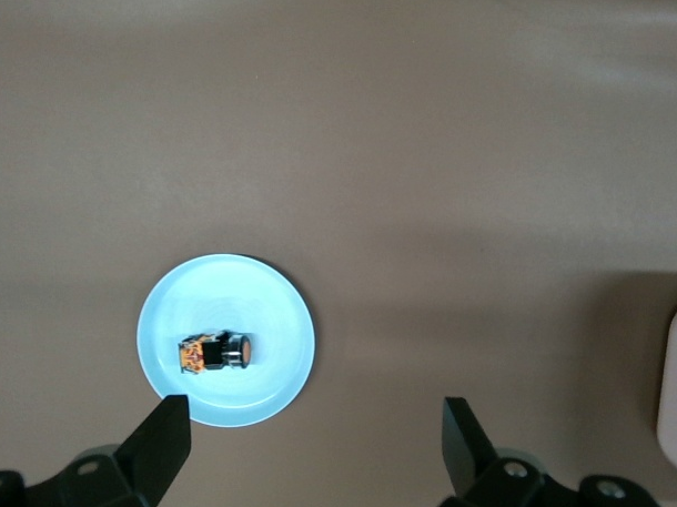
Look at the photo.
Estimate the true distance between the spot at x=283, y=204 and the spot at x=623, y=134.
35.9 cm.

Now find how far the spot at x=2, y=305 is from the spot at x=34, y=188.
13.4 cm.

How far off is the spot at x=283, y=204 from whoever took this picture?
45.1 cm.

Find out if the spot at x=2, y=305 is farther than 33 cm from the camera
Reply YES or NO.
YES.

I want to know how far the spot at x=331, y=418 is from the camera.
47.2 cm.

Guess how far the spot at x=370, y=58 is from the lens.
43.6 cm.

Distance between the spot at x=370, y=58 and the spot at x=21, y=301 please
45.3 cm.

